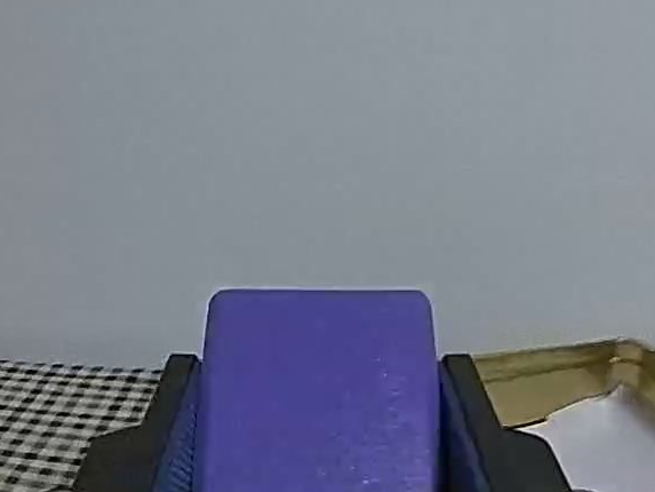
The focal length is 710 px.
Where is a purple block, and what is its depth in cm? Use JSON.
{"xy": [316, 387], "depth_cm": 10.7}
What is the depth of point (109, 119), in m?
0.40
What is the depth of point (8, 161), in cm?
40.8
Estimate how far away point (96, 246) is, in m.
0.42
